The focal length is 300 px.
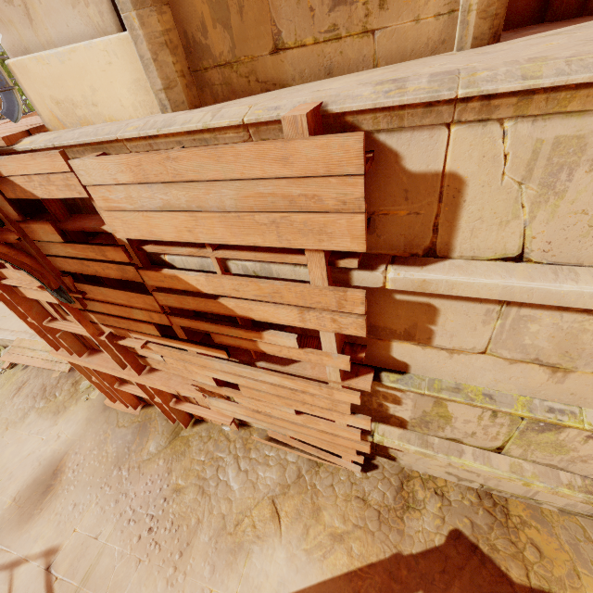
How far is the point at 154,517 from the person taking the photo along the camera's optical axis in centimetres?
433

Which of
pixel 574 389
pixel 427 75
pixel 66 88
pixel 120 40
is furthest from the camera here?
pixel 66 88

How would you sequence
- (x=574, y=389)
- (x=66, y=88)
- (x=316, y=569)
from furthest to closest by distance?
(x=316, y=569) → (x=66, y=88) → (x=574, y=389)

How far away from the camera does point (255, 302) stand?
233 cm

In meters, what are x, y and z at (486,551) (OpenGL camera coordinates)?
(2.00, -2.68, -3.11)

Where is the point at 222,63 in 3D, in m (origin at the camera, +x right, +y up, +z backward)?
(-0.60, 1.89, -2.40)

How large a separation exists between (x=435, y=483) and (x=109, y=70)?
5464 millimetres

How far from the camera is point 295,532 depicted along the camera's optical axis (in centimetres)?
371

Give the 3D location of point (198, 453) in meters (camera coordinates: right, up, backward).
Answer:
(-1.60, -2.58, -4.86)

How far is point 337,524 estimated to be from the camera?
3596 mm

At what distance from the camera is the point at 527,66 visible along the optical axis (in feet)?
3.94

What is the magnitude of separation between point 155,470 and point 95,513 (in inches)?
38.2

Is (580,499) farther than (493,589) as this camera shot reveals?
No

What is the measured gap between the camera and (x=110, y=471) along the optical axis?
16.6 feet

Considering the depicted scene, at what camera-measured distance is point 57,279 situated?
10.3 feet

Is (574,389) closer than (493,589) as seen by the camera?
Yes

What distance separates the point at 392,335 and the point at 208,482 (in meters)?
3.90

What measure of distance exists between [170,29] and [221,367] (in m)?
2.96

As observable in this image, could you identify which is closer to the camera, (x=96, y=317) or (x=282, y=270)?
(x=282, y=270)

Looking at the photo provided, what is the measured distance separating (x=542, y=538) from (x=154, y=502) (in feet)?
16.2

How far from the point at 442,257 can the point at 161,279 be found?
217cm

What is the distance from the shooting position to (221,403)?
4031 millimetres

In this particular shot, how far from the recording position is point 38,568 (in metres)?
4.16
